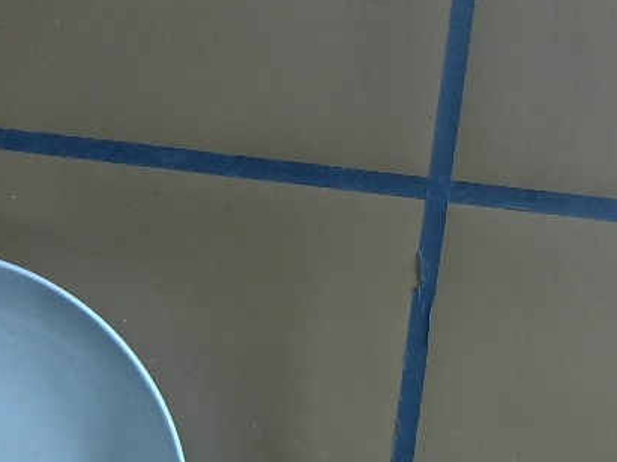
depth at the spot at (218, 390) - 31.9cm
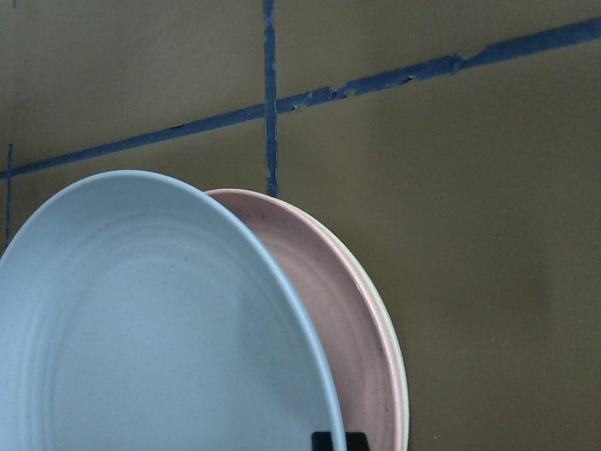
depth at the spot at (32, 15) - 50.8cm
